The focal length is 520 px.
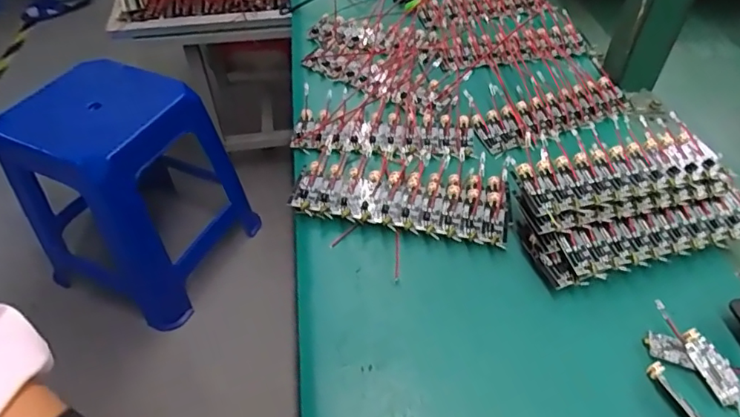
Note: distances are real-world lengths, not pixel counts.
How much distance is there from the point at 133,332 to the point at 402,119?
0.999 m

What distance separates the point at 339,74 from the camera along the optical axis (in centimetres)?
52.2

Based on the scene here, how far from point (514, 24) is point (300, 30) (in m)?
0.242

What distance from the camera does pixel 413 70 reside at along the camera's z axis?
0.509 meters

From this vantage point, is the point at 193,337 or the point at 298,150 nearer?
the point at 298,150

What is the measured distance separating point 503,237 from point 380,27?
30.5 centimetres

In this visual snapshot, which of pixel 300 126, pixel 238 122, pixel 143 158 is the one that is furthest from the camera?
pixel 238 122

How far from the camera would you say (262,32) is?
3.746 ft

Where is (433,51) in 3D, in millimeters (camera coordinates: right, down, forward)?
(65, -162, 530)

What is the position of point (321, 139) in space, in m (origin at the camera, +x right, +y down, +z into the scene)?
(-0.042, -0.060, 0.455)

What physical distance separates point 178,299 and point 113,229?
212mm

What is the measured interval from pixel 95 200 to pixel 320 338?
2.840 feet

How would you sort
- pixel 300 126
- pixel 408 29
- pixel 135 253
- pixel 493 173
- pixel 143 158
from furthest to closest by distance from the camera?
pixel 135 253, pixel 143 158, pixel 408 29, pixel 300 126, pixel 493 173

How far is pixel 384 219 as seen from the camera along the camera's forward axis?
1.266ft

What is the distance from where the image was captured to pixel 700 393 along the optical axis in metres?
0.302

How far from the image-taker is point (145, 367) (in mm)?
1220

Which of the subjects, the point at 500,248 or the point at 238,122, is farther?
the point at 238,122

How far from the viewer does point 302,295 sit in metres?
0.367

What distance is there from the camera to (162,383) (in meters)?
1.215

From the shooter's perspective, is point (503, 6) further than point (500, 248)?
Yes

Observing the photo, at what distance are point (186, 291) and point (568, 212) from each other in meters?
1.015

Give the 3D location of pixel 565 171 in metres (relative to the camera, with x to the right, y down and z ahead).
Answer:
(0.143, -0.027, 0.372)

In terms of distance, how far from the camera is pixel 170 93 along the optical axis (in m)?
1.039
